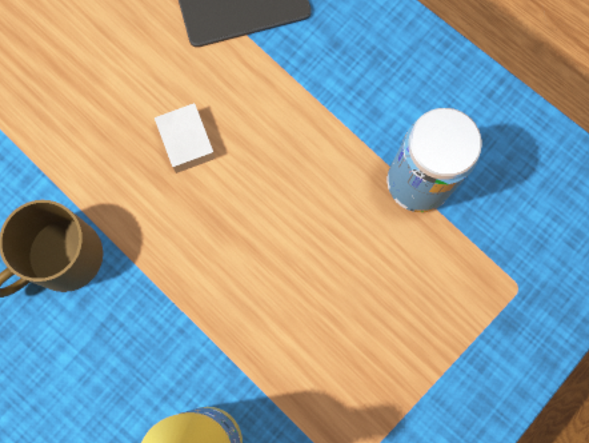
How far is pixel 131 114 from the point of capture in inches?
33.55

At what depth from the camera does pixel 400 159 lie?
0.741 m

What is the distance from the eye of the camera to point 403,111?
85.8 cm

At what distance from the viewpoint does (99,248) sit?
80.2cm

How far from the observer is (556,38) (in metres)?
1.777

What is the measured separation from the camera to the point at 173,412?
78.2 cm

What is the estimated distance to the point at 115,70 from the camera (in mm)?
863

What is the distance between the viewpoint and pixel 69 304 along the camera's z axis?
2.641 feet
